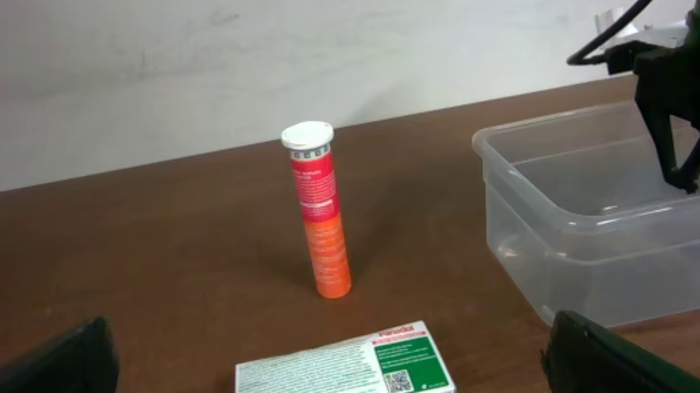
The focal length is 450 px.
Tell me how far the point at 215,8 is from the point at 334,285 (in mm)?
390

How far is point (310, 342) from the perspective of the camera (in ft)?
1.04

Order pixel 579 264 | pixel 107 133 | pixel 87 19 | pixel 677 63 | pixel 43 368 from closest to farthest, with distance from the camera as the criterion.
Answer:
pixel 43 368
pixel 579 264
pixel 677 63
pixel 87 19
pixel 107 133

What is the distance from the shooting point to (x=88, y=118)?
577 mm

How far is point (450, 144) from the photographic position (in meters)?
0.55

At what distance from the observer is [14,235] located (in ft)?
1.62

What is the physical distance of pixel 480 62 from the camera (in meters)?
0.63

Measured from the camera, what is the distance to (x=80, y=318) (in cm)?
36.8

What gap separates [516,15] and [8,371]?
662 mm

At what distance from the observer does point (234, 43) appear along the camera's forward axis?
1.842 ft

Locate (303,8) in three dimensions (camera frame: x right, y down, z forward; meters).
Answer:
(-0.059, -0.238, 0.555)

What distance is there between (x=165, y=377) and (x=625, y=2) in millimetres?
716

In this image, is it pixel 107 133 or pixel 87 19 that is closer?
pixel 87 19

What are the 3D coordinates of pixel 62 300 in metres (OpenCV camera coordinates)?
(-0.255, 0.092, 0.389)

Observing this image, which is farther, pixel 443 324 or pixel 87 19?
pixel 87 19

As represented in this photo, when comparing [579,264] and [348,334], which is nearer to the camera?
[579,264]

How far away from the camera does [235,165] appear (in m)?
0.58

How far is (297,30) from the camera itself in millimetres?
567

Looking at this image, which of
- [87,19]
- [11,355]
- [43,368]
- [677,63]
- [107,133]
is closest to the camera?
[43,368]

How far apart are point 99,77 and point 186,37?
0.12 m

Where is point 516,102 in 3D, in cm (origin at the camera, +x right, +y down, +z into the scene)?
(23.5, -13.4, 63.3)

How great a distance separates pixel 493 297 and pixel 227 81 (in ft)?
1.41

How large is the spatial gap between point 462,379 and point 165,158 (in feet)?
1.65
